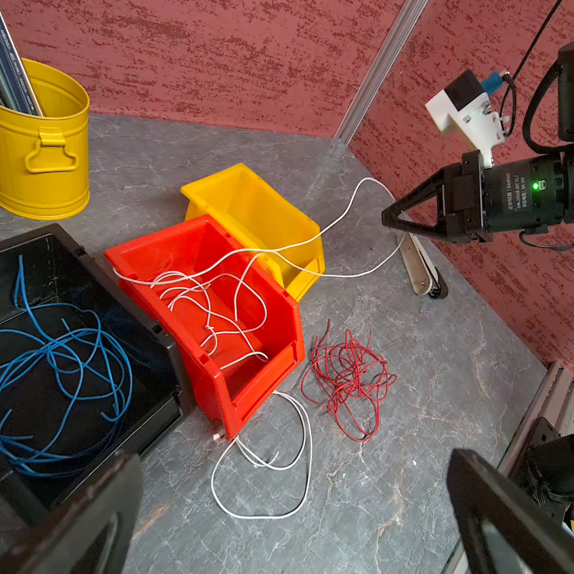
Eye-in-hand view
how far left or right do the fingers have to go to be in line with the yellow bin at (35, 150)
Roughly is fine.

236 mm to the left.

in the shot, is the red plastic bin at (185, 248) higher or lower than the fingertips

Higher.

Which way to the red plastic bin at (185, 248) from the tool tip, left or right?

Left.

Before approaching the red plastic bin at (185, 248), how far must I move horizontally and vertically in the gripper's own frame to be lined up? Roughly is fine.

120 mm to the left / 38 mm down.

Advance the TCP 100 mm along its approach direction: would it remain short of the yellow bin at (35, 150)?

Yes.

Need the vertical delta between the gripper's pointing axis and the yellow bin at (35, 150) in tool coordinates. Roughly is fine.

58 mm up.

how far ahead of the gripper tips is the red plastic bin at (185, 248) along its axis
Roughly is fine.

270 mm.

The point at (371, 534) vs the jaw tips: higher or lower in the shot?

Lower.

